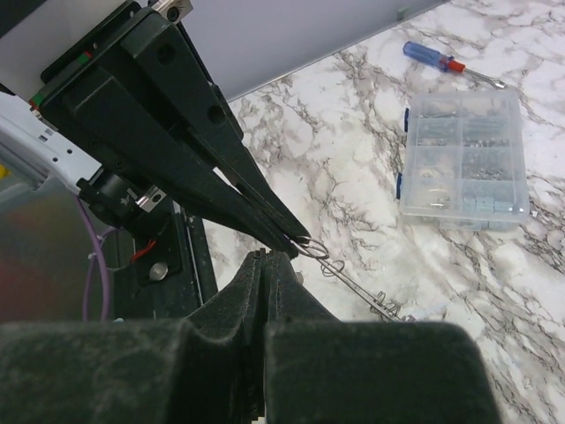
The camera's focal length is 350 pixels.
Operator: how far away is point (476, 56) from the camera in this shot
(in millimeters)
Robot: 570 millimeters
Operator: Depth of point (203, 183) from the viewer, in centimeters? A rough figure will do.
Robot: 16 centimeters
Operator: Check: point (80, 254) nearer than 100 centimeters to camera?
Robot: Yep
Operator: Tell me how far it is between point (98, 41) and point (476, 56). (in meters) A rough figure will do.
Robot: 0.62 meters
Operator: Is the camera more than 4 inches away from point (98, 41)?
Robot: Yep
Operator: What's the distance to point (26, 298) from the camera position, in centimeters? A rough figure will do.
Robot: 56 centimeters
